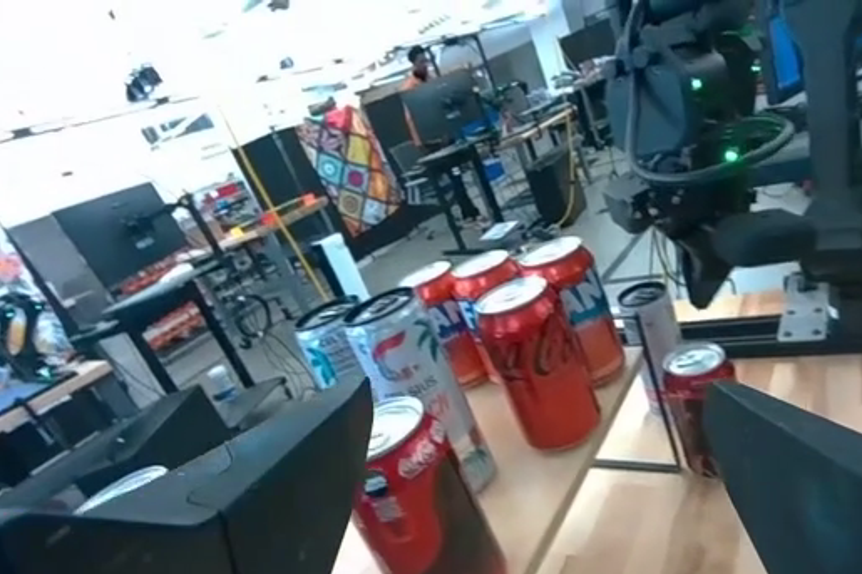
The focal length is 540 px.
(1) Would a student be correct in claiming the camera is closer to the dark red can at 698,365 than to the red cola can at 420,521?
Solution: no
(2) If an editor dragged the two together until they overlapped, respecting occlusion by depth, which of the red cola can at 420,521 or the dark red can at 698,365 would get covered?
Solution: the dark red can
(3) If the arm must approach the silver can at 390,332 from the side without crossing over the dark red can at 698,365 in the image, should it come from the left or right?
Solution: left
(4) If a robot asked for the leftmost of the red cola can at 420,521 and the dark red can at 698,365 picked the red cola can at 420,521, did it make a mistake?
Solution: no
